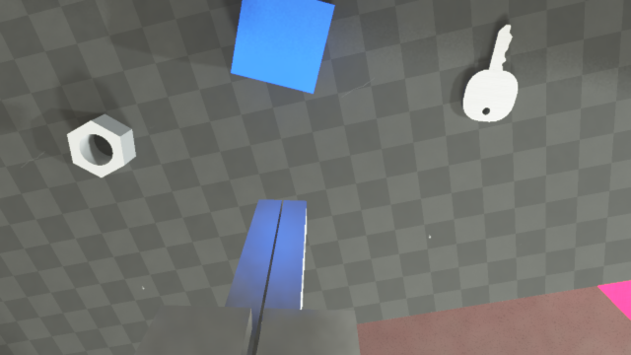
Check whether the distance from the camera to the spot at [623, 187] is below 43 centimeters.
yes

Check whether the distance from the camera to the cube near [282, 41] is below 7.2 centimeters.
no

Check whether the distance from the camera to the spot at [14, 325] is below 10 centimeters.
no

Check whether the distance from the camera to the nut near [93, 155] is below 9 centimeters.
no

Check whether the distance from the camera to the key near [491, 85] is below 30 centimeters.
yes

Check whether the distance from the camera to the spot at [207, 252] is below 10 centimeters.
no

